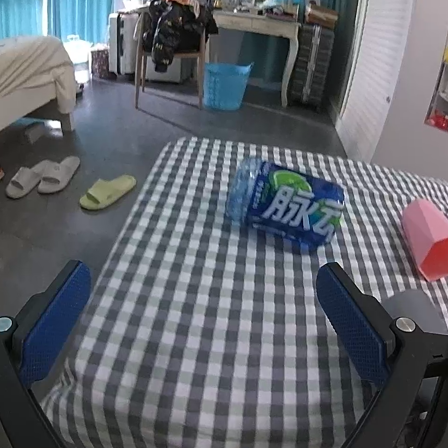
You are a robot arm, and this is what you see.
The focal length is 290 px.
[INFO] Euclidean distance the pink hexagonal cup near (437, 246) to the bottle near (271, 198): 0.193 m.
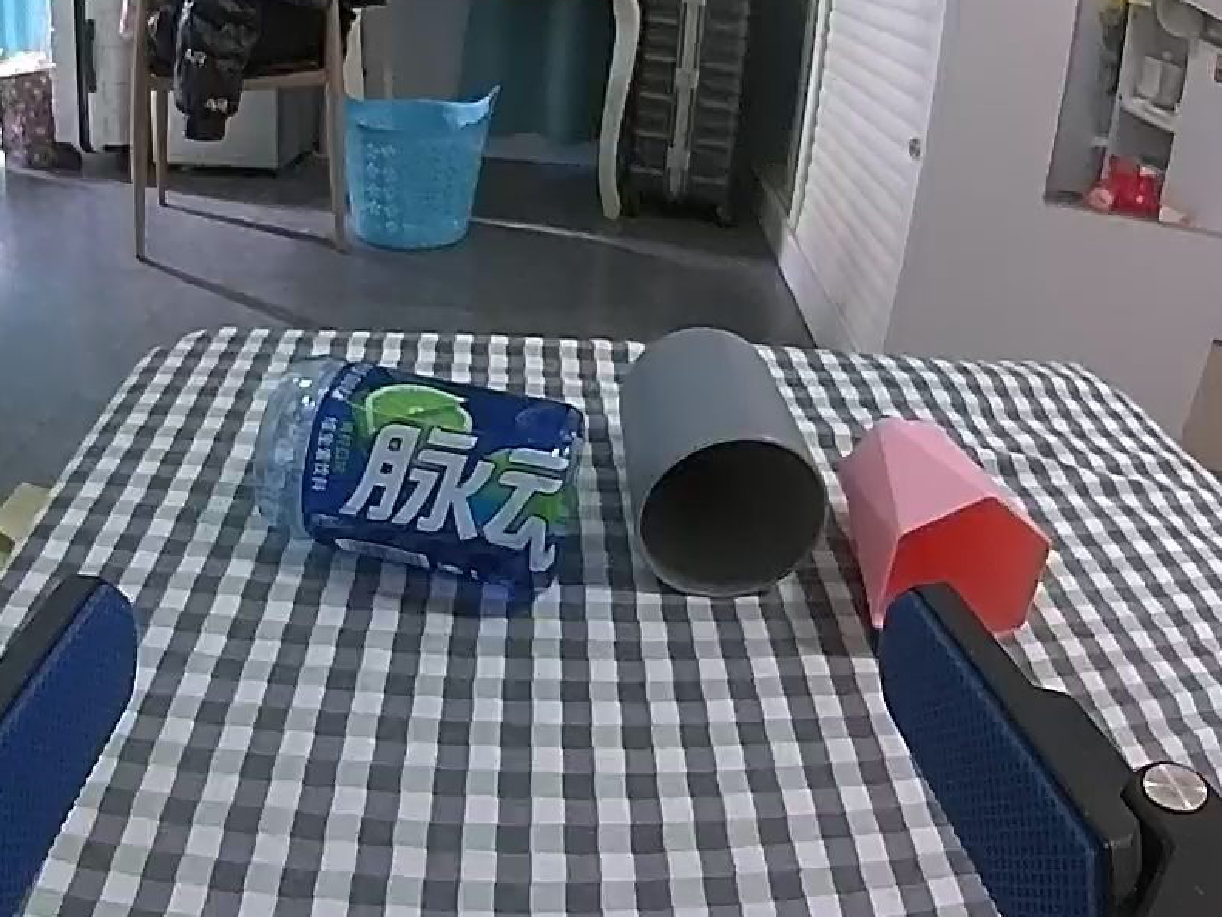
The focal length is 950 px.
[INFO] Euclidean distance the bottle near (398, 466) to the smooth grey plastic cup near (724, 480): 0.140 m.
